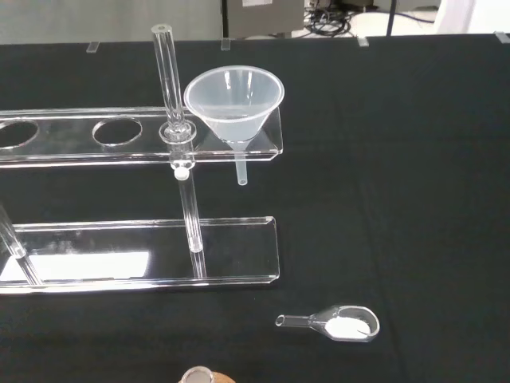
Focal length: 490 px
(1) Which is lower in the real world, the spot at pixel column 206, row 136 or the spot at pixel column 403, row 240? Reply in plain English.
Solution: The spot at pixel column 403, row 240 is lower.
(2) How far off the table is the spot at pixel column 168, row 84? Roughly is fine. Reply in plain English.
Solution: Its height is 24 centimeters.
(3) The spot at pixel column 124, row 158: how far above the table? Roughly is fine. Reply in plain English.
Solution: It's 18 centimeters up.
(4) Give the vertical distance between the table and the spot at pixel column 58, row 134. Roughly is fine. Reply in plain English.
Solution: It's 18 centimeters up.
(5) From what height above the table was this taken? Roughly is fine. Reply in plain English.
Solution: The camera is at 46 centimeters.
